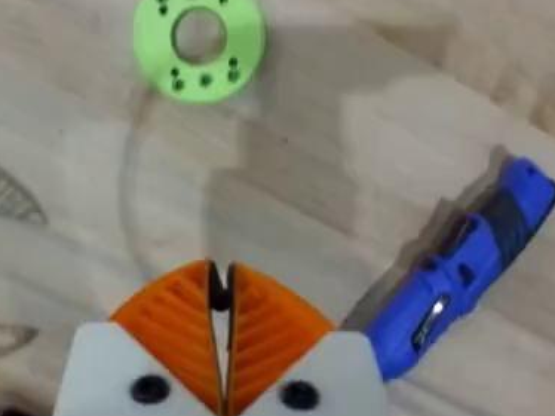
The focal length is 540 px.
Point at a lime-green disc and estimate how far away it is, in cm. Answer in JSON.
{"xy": [207, 82], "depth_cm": 37.6}
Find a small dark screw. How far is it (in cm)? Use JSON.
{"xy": [150, 388], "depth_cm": 14.0}
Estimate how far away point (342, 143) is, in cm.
40.0
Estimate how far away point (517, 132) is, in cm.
39.6
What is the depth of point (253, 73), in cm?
38.5
